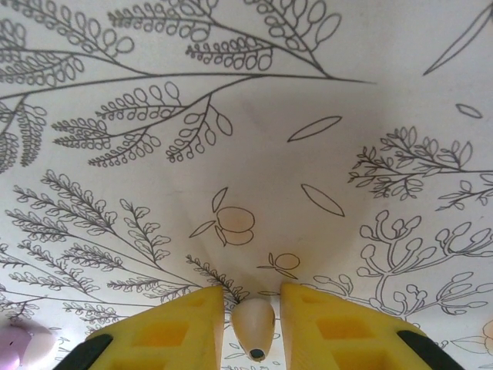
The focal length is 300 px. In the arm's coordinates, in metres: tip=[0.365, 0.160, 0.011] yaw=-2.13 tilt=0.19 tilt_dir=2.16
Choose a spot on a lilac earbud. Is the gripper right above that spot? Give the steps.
Lilac earbud: at (14, 343)
Where the gripper would land: (252, 299)
Gap right in the image ~ -0.086 m
Gap up in the image ~ -0.024 m
Image right, in the arm's axes = (cos(yaw), sin(yaw)) = (cos(-2.13), sin(-2.13)) = (-0.531, -0.848)
Image up, in the arm's axes = (-sin(yaw), cos(yaw)) = (0.848, -0.531)
Move = gap right * image right + gap up * image up = -0.086 * (-0.531, -0.848) + (-0.024) * (0.848, -0.531) = (0.025, 0.086) m
Target = tip + move = (0.365, 0.160) + (0.025, 0.086) = (0.390, 0.246) m
Distance to move = sqrt(0.025**2 + 0.086**2) = 0.090 m
Lined up (within 0.02 m)? 0.090 >= 0.02, so no
